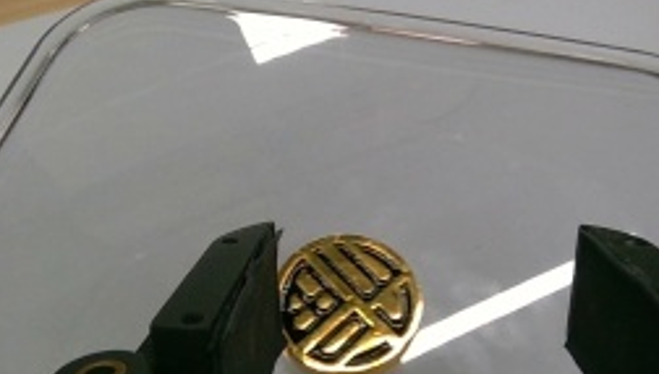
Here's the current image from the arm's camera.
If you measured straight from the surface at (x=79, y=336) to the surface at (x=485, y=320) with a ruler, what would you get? 11.2 cm.
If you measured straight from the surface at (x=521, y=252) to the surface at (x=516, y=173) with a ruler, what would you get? 2.9 cm.
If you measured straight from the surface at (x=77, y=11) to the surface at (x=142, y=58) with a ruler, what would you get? 3.8 cm.
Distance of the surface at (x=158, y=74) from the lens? 21.1 cm.
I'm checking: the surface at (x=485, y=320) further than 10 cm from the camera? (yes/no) Yes.
